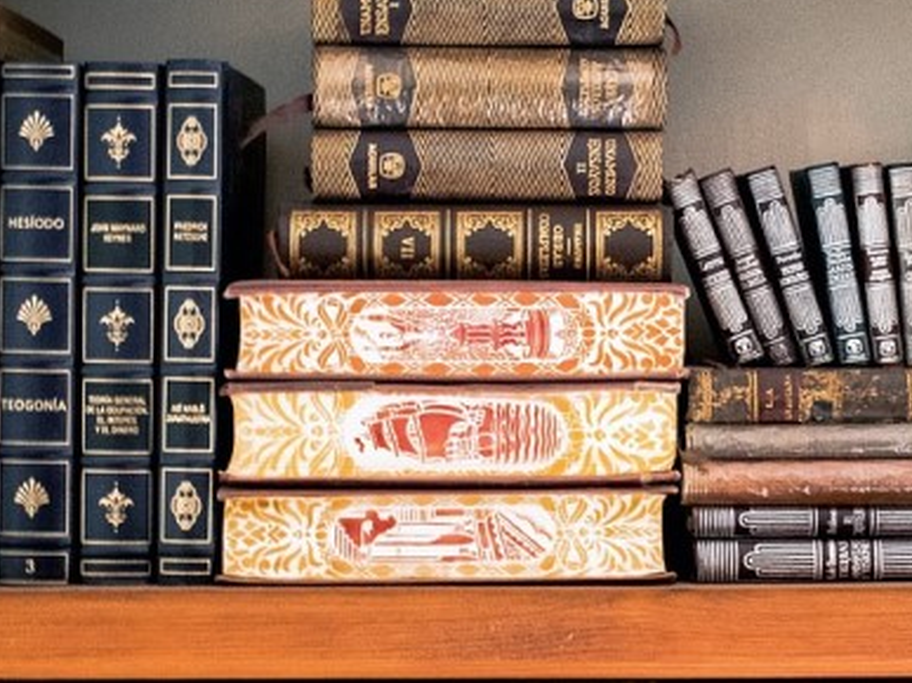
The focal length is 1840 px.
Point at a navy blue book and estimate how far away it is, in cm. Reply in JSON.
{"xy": [34, 326], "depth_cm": 72.7}
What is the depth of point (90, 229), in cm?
73.0
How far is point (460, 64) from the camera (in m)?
0.747
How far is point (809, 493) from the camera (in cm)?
73.7
